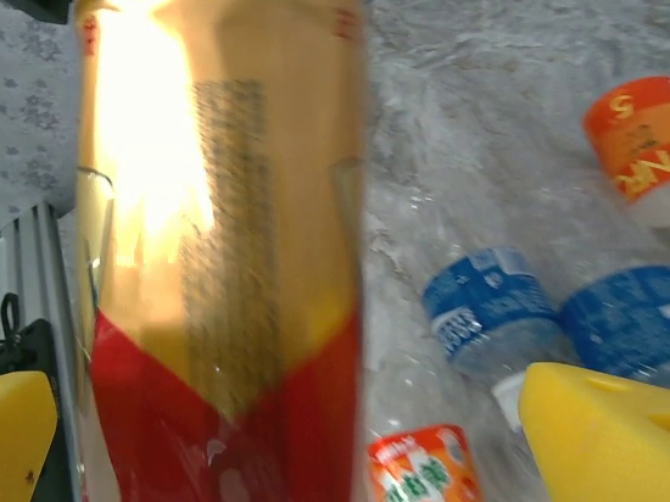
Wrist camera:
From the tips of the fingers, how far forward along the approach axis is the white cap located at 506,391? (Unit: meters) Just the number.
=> 0.107
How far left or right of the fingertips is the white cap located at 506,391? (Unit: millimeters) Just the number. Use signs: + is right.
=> +113
